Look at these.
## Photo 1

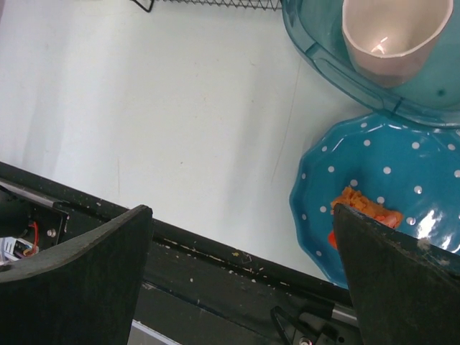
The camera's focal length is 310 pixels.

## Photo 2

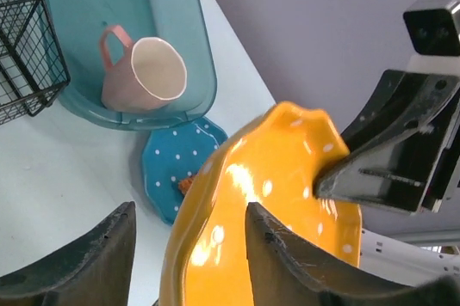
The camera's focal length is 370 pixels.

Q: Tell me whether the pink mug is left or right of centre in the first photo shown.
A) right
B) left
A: A
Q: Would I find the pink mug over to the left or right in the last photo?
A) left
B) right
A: A
